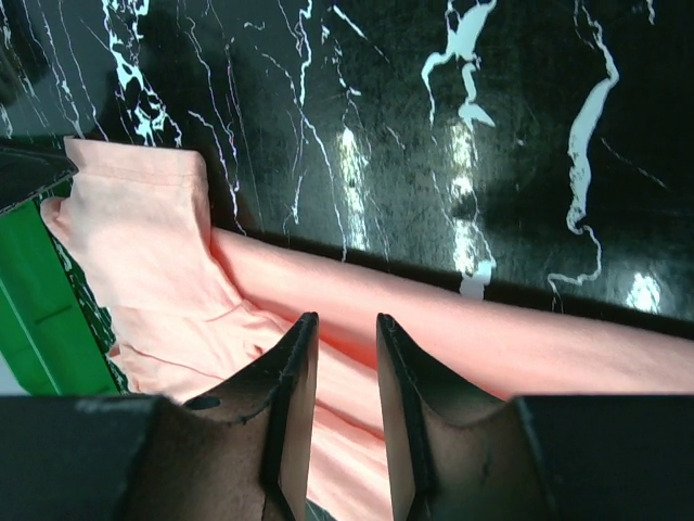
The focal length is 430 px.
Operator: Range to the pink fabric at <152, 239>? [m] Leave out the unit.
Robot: 0.299
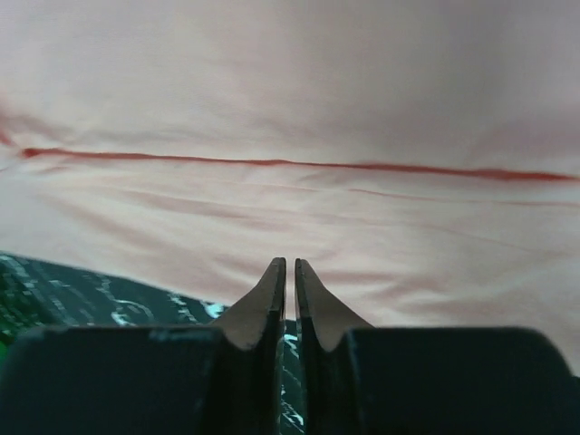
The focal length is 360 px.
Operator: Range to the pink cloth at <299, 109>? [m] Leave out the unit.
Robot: 0.177
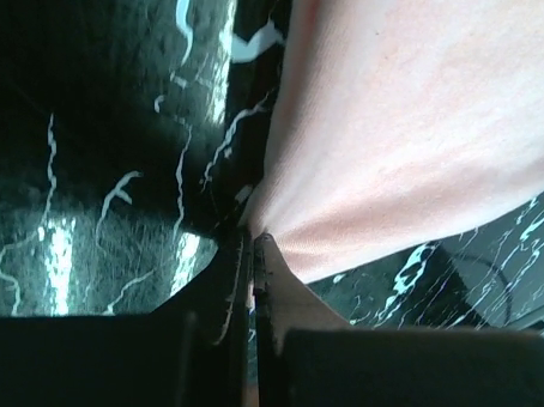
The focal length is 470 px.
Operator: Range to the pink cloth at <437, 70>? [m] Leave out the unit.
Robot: 0.139
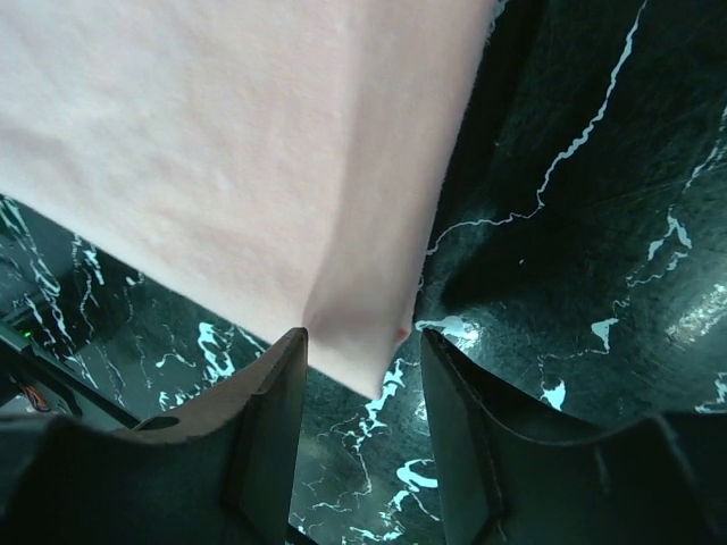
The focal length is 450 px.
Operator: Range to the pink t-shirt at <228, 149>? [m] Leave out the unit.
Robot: 0.133
